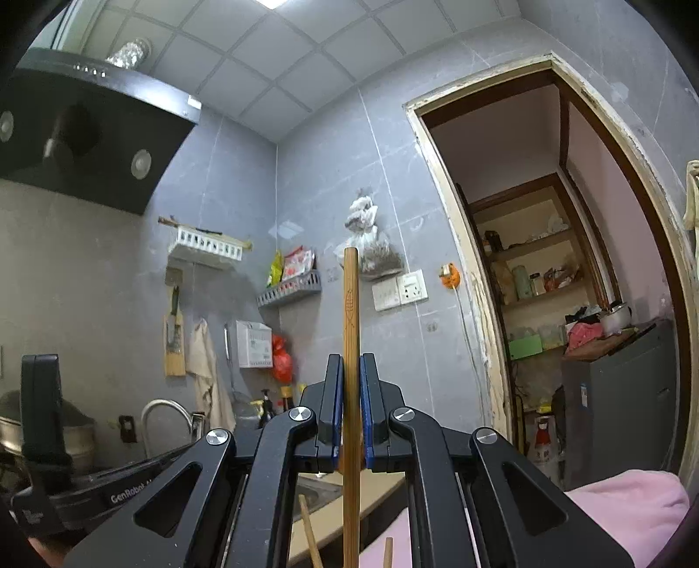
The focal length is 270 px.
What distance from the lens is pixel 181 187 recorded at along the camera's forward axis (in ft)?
2.745

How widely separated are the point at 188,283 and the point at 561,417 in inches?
76.05

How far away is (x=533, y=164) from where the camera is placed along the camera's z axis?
1.545 metres

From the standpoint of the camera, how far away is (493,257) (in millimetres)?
1785

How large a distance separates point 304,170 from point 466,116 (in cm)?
109.7

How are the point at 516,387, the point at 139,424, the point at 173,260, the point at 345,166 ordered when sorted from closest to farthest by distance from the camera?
1. the point at 139,424
2. the point at 173,260
3. the point at 345,166
4. the point at 516,387

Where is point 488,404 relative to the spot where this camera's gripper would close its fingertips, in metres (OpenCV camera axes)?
(0.367, 0.256, 0.455)

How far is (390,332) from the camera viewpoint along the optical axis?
30.93 inches

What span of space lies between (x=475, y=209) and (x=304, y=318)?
1.635 m

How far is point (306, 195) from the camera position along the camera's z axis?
1.125m

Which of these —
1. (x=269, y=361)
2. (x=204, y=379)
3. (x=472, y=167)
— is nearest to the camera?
(x=204, y=379)

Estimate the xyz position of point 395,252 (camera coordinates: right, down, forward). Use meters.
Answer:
(0.147, -0.118, 0.794)

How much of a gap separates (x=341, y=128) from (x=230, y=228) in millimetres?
669

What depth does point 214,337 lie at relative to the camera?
826mm

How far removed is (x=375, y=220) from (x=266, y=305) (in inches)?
20.68

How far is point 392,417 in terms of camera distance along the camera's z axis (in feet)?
0.253

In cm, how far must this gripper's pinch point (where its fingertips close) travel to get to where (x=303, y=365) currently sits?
89.7

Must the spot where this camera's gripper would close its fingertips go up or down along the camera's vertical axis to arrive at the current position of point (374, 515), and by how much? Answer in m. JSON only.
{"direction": "down", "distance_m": 0.453}

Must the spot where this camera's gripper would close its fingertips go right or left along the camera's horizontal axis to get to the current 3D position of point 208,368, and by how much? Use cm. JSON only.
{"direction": "left", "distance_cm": 42.2}

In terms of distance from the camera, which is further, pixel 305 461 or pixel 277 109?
pixel 277 109

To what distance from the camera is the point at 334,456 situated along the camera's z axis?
0.214 ft

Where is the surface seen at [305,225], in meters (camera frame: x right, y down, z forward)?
(-0.171, -0.277, 1.088)

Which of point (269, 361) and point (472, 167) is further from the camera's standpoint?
point (472, 167)

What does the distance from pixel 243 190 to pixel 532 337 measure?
73.39 inches

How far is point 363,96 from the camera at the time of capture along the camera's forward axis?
1028mm

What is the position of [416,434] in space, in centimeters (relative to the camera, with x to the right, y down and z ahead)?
(2.0, 4.1, 6.7)

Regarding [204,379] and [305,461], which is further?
[204,379]
